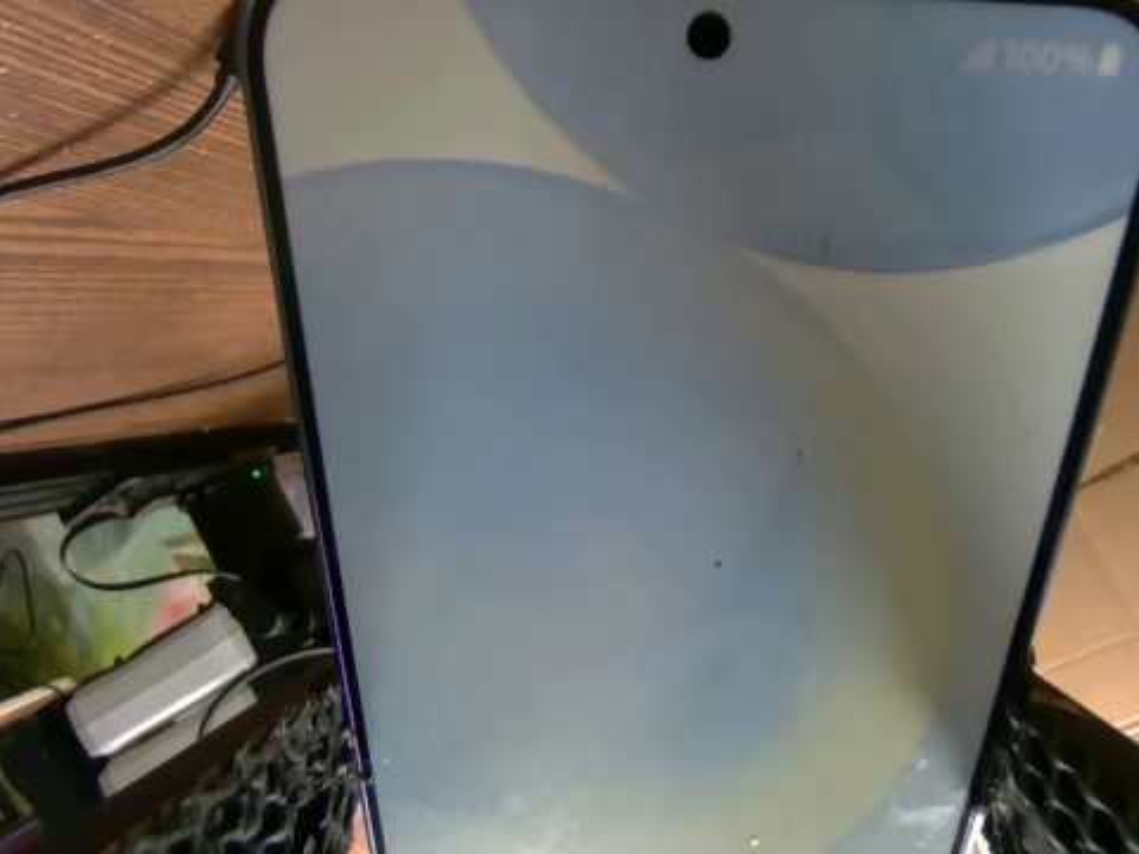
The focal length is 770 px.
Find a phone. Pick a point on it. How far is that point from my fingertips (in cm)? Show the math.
Where the fingertips would meet: at (677, 701), depth ≈ 9.5 cm
Phone: at (708, 247), depth ≈ 6.3 cm
Ahead = object depth - fingertip depth = 6.3 - 9.5 = -3.2 cm
Right of the fingertips ≈ 0.3 cm
Down from the fingertips ≈ -4.9 cm
Distance = √(ahead² + right² + down²) = √((-3.2)² + 0.3² + (-4.9)²) = 5.9 cm
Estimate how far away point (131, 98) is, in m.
0.239
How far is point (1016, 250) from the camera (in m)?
0.063
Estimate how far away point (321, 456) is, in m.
0.072
